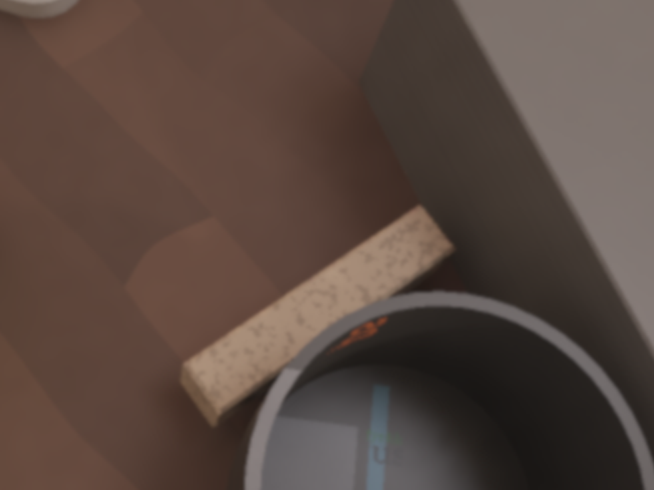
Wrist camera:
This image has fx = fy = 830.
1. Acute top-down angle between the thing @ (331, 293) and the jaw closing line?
35 degrees
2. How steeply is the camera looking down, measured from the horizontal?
65 degrees
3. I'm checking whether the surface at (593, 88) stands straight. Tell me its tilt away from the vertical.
90 degrees
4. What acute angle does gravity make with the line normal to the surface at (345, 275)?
1 degree
